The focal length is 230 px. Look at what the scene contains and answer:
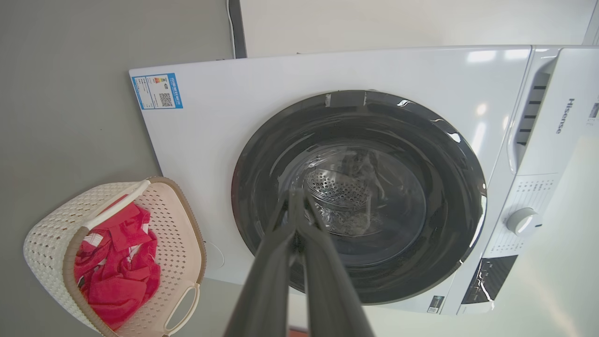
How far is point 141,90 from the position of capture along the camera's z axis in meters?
0.504

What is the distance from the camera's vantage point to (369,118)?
1.360 ft

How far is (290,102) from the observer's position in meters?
0.451

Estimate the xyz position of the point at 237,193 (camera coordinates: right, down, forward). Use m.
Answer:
(-0.150, 0.035, 0.556)

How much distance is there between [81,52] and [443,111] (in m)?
0.692

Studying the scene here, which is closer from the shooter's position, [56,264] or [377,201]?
[56,264]

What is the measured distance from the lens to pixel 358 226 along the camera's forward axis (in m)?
0.569

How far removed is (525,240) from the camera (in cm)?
47.0

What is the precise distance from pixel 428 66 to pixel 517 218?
35.9 cm

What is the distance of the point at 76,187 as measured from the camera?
0.430m

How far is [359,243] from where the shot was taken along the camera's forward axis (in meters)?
0.584

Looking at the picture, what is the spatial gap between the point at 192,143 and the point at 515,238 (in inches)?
29.85

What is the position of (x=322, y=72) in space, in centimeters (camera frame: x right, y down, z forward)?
(4.3, -19.5, 41.3)

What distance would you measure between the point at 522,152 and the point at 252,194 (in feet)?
1.823

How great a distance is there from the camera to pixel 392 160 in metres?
0.461

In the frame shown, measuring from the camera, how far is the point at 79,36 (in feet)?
1.340

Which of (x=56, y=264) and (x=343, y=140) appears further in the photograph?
(x=343, y=140)

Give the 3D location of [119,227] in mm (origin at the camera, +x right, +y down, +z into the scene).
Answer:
(-379, 102, 472)

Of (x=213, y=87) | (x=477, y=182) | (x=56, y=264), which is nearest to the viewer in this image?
(x=56, y=264)

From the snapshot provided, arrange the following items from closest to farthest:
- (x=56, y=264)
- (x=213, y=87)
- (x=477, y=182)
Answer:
1. (x=56, y=264)
2. (x=477, y=182)
3. (x=213, y=87)

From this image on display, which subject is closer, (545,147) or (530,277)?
(545,147)

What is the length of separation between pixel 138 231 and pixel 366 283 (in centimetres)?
54.5

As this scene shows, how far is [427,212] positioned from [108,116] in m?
0.712
